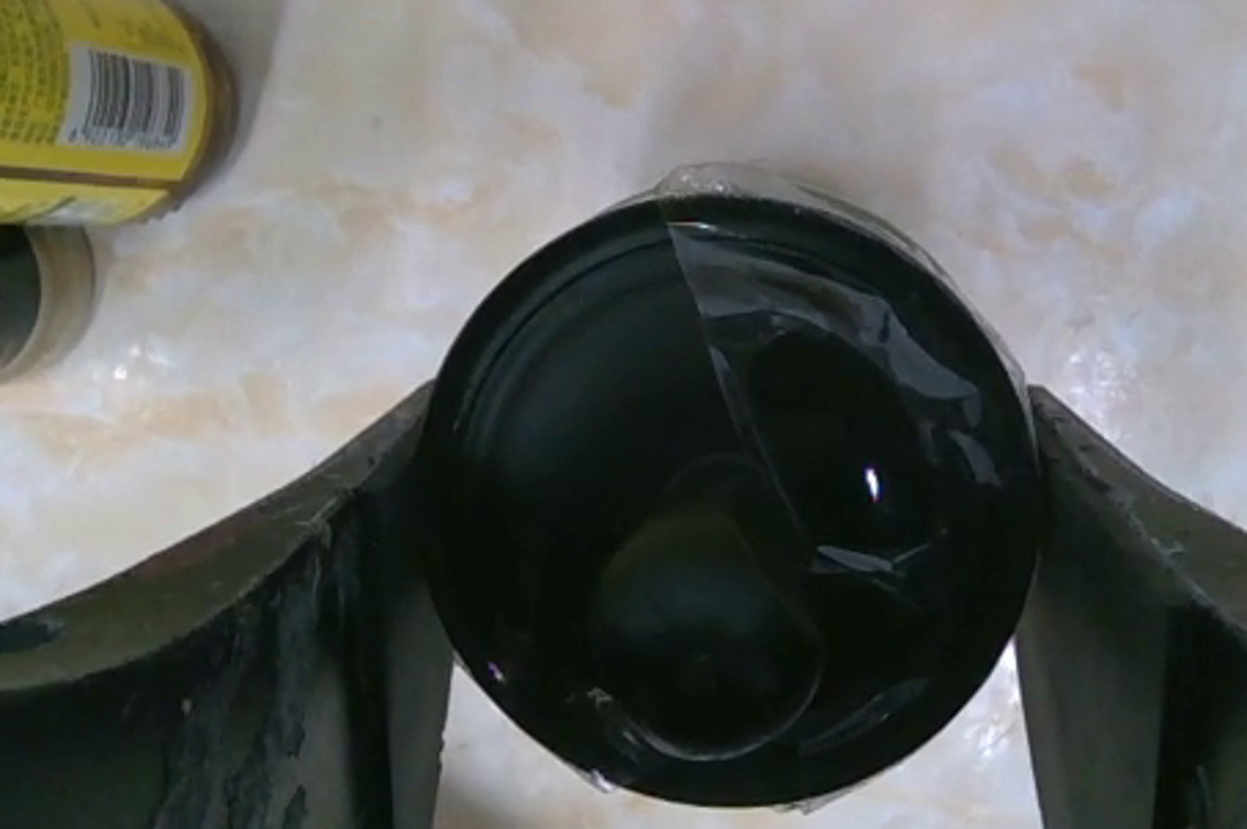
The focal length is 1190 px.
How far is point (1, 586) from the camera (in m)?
0.227
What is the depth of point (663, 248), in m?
0.113
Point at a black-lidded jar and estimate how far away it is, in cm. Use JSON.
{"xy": [729, 465], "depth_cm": 11.0}
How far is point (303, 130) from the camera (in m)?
0.224
